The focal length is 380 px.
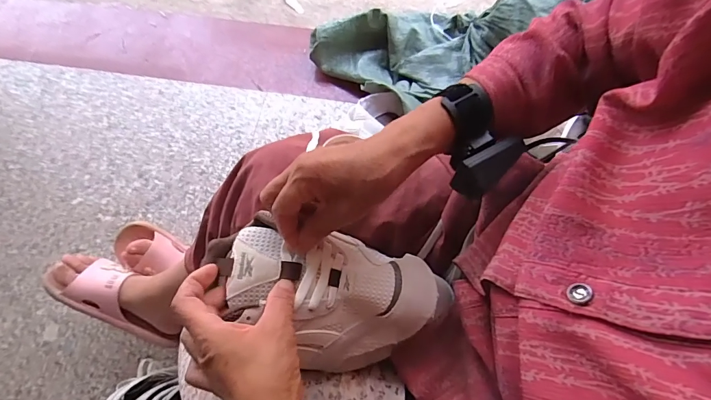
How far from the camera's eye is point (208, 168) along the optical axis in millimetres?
883

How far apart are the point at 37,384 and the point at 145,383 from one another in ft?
0.890

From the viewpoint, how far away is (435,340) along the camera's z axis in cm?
34.9

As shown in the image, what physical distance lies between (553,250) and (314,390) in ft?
0.788

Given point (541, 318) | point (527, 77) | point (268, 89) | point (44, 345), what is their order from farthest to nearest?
point (268, 89) > point (44, 345) > point (527, 77) > point (541, 318)

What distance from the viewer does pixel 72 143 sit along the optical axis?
0.921 m

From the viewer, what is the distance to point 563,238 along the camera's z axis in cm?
22.7

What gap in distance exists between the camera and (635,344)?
0.626ft

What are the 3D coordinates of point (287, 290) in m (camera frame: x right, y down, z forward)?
(-0.056, 0.075, 0.318)

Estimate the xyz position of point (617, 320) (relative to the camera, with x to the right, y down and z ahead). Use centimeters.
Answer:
(13.5, 6.2, 19.8)

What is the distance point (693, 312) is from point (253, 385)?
241mm

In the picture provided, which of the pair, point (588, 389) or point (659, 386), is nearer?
point (659, 386)

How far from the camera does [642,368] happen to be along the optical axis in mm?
180

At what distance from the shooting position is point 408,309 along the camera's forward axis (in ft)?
1.063

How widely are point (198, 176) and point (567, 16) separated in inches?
30.53

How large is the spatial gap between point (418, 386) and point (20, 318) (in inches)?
33.47

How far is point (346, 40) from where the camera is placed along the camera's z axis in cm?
92.6

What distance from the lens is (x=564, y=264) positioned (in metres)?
0.223

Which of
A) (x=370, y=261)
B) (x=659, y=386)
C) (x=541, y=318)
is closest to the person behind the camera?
(x=659, y=386)

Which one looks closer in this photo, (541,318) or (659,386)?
(659,386)

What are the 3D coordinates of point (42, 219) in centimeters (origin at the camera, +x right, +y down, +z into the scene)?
(-69.2, 4.3, 85.0)

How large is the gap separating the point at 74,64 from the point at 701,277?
4.292 feet

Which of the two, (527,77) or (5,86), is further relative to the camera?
(5,86)
